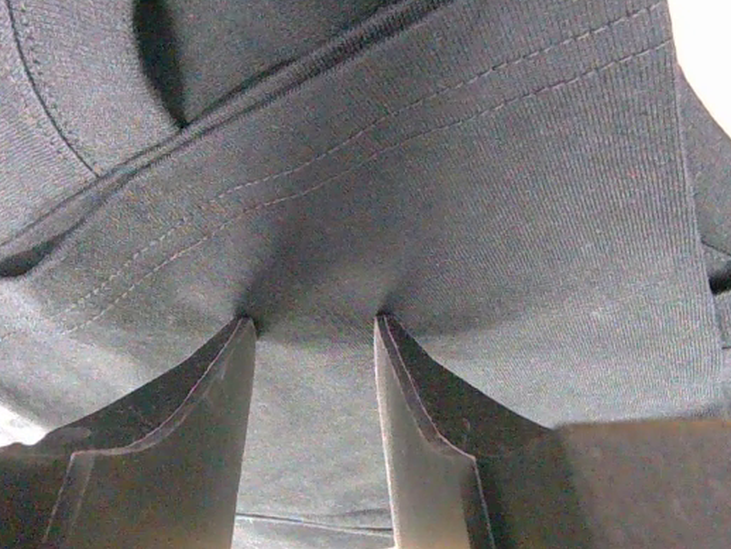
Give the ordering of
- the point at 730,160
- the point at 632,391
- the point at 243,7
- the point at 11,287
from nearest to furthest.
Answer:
the point at 243,7, the point at 730,160, the point at 11,287, the point at 632,391

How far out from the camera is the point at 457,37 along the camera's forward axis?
0.092 metres

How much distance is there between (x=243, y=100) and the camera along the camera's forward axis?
0.099 metres

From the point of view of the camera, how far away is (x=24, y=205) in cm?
11.6

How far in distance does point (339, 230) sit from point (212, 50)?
4.7 centimetres

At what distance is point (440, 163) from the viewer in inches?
4.36

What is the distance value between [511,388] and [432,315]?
42 millimetres

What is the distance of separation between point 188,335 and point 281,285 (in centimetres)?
3.2

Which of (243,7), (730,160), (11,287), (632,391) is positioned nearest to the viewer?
(243,7)

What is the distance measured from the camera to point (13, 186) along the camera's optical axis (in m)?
0.112

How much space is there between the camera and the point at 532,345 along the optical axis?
150mm

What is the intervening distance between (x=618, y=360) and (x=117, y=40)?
5.65 inches

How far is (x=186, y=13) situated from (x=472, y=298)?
89 millimetres

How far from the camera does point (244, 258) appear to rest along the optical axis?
12.9 centimetres

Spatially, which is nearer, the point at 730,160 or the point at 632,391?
the point at 730,160

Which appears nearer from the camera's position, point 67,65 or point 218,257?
point 67,65

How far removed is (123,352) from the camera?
15.3 centimetres

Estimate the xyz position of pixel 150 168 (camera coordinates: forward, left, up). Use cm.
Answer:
(11.0, 4.4, 2.2)

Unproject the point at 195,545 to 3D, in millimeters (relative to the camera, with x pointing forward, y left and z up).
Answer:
(89, 28, -44)

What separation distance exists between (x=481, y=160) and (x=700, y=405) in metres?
0.116

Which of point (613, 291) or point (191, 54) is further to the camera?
point (613, 291)

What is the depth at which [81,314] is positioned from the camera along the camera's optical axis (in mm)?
137

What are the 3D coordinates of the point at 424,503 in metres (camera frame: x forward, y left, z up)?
(0.075, -0.008, -0.030)
